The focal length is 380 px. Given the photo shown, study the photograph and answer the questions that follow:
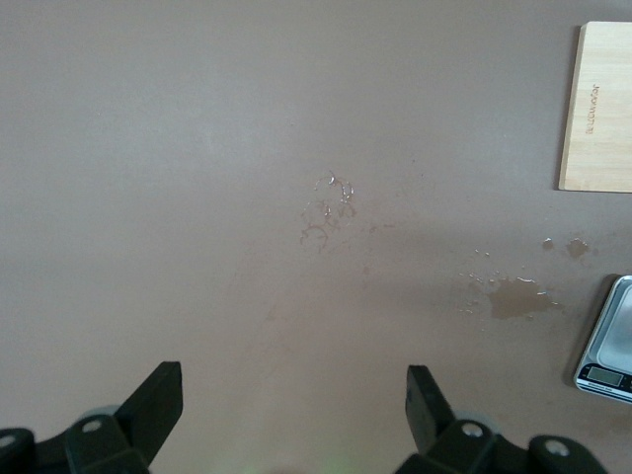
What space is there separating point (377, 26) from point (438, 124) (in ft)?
0.564

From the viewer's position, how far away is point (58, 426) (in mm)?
681

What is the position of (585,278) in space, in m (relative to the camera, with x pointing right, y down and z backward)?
(0.433, 0.061, -0.618)

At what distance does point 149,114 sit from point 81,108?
0.352 ft

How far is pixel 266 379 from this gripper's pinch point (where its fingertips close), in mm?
531

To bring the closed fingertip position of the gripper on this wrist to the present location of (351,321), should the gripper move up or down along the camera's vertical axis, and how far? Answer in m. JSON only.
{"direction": "down", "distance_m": 0.071}

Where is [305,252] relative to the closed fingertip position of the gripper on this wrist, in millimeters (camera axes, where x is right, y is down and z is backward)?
(-11, -44, -456)

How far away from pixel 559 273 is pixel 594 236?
0.079m

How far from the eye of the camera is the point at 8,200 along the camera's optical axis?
617 mm

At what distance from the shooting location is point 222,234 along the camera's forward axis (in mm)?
619

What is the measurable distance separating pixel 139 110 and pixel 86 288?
30.9 centimetres

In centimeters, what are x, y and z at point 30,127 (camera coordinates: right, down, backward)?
(-45.5, -17.8, -59.7)

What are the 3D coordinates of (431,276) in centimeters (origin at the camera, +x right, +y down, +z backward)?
(18.2, 5.8, -62.3)

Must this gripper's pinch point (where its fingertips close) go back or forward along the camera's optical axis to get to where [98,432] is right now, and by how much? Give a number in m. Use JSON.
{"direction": "back", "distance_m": 0.062}

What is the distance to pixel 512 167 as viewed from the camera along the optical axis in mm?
592

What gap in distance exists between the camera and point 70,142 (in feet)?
1.967

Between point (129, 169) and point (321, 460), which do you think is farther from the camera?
point (321, 460)

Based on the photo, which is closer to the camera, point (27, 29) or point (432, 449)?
point (432, 449)

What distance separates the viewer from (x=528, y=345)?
63.8cm

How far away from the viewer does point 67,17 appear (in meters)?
0.569

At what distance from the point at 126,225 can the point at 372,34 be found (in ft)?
1.596

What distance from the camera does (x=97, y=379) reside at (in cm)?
66.6

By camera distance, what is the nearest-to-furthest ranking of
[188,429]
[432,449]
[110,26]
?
[432,449]
[110,26]
[188,429]

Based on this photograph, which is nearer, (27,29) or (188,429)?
(27,29)

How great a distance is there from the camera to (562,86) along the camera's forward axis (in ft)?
1.870

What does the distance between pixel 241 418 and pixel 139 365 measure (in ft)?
0.654

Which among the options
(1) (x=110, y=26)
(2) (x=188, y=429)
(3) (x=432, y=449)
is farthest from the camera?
(2) (x=188, y=429)
